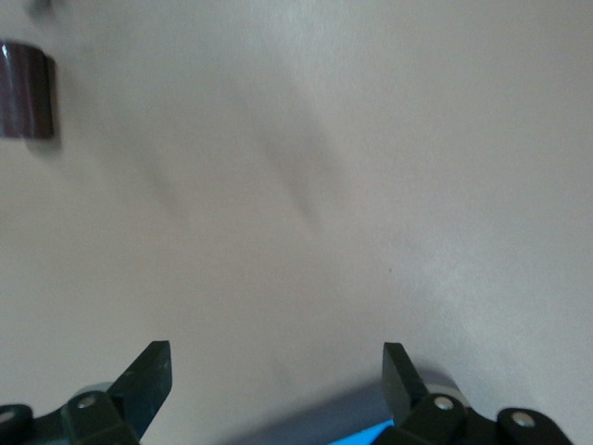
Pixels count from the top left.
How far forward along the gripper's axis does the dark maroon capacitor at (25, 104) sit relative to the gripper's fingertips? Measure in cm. The approach-axis offset between the TCP and the dark maroon capacitor at (25, 104) is 9 centimeters.
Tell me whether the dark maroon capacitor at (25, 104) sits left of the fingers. Yep
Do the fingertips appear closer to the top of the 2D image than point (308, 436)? Yep.
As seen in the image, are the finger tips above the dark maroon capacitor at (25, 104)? Nope.
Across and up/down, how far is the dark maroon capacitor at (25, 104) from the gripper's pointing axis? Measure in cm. The alignment correction needed for the dark maroon capacitor at (25, 104) in the tool frame is 17 centimeters left and 14 centimeters up.
